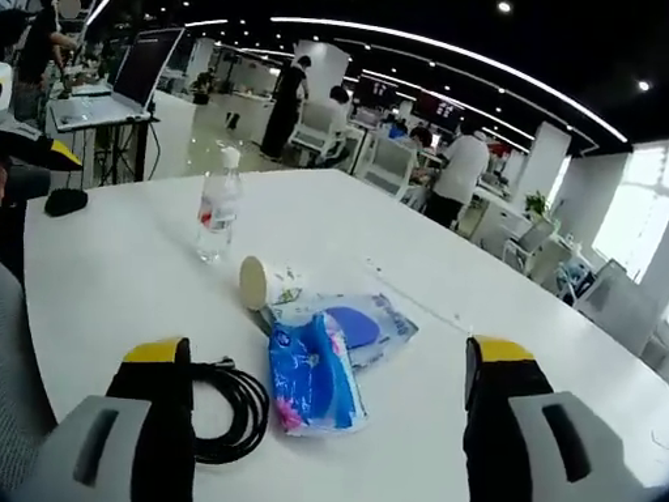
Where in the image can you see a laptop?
[99,110]

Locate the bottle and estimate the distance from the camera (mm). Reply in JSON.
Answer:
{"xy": [217, 215], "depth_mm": 367}

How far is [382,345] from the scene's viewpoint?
14.82 inches

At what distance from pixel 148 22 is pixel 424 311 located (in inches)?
267.29

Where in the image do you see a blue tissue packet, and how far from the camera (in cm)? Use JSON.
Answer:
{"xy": [312, 378], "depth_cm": 26.9}

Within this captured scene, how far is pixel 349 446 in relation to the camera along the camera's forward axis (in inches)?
9.42

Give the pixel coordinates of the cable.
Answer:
(230, 411)

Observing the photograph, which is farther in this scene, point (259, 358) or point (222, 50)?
point (222, 50)

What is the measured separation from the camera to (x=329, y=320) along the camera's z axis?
1.027ft

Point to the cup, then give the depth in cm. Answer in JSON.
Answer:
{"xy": [263, 283], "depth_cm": 33.9}

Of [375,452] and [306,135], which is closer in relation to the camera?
[375,452]

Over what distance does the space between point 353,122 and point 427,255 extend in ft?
10.87

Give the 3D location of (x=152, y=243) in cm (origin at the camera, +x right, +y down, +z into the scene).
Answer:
(-29.9, -0.4, 38.4)

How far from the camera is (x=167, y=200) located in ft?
1.67

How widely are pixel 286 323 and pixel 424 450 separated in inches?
9.07

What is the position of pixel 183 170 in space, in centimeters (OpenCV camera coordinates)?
(-122.5, -62.7, 193.0)

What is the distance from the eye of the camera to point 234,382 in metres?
0.25

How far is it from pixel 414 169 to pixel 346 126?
1.09m

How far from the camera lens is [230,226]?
397 millimetres

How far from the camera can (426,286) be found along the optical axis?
0.59 meters

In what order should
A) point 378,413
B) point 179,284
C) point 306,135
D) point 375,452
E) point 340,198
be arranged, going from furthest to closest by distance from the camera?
point 306,135, point 340,198, point 179,284, point 378,413, point 375,452

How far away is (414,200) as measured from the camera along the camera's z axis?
8.943 ft
